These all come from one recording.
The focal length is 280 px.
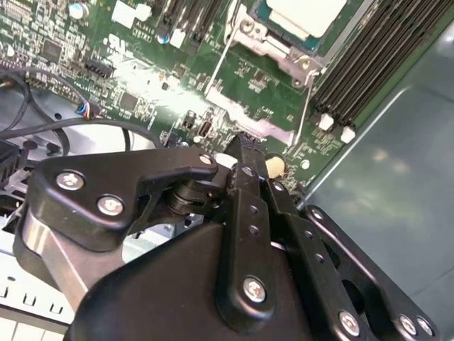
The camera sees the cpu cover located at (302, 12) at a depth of 17.1 cm.
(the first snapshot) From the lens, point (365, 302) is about 9.3 cm away.
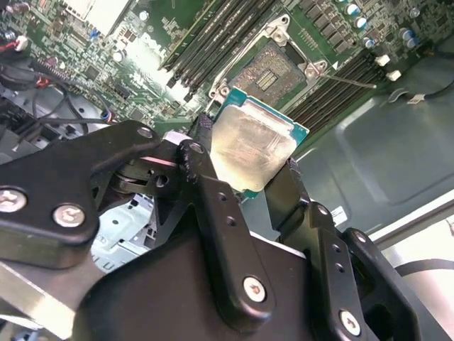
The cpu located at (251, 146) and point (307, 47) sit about 16.8 cm from each other.
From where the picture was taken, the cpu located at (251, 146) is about 14.1 cm away.
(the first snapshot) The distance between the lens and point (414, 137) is 17.0 cm.
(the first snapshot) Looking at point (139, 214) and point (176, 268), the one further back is point (139, 214).
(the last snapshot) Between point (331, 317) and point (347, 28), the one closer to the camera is point (331, 317).
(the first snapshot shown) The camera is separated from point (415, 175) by 15.8 cm.
